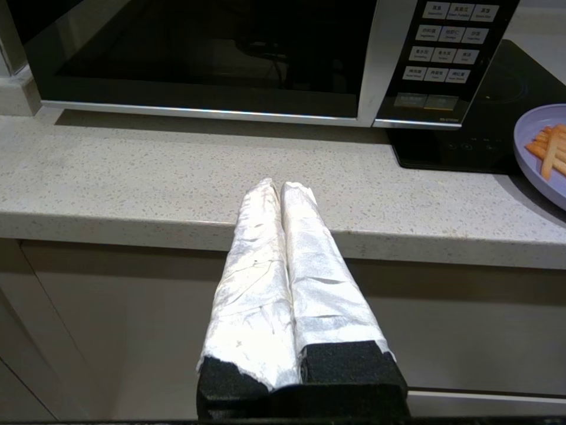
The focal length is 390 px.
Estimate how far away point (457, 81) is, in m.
0.386
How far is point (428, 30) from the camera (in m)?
0.358
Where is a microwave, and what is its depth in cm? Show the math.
Position in the image: (333, 62)
Endpoints: (29, 64), (489, 64)
Span in the image = 489 - 29 = 460 px
Real span ≈ 47.5 cm
Distance from the camera = focal length · real span / span in the image = 390 · 47.5 / 460 = 40.3 cm
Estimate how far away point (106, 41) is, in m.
0.401
